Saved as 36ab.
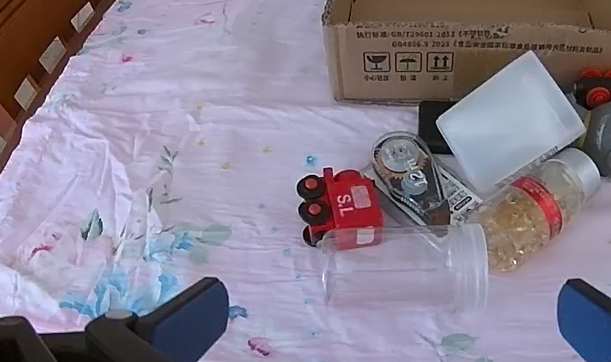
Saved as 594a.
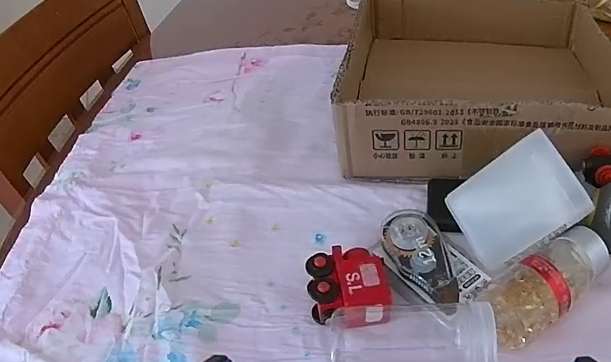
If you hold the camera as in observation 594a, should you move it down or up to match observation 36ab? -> Down
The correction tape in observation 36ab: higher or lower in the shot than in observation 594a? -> Higher
